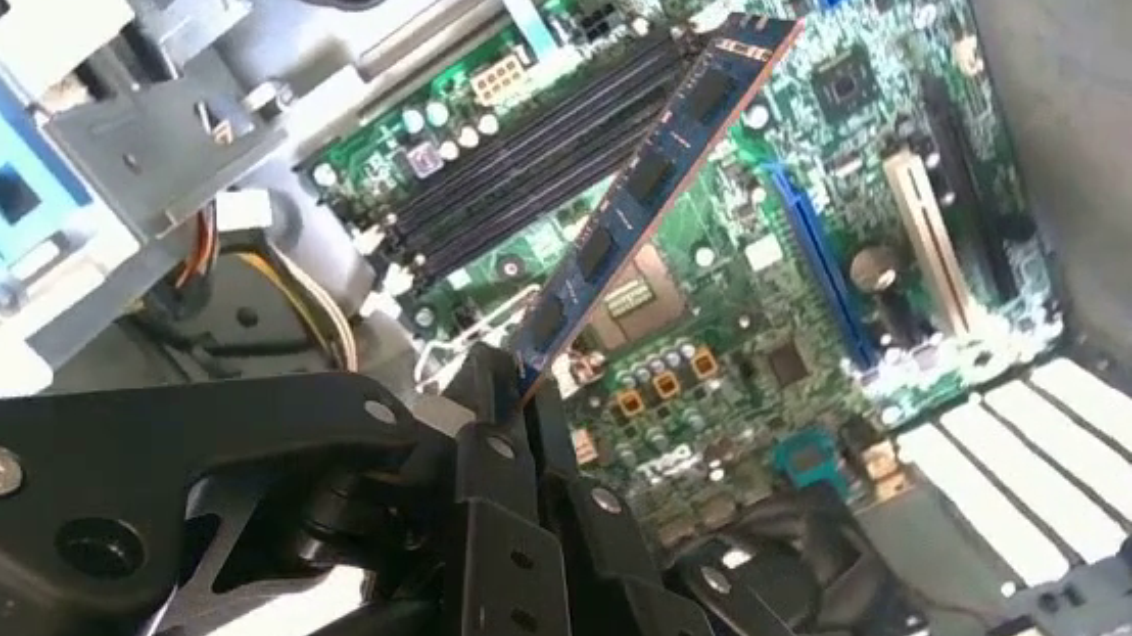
What's the real length of the ram, longest dimension in inches? Answer: 2.9 inches
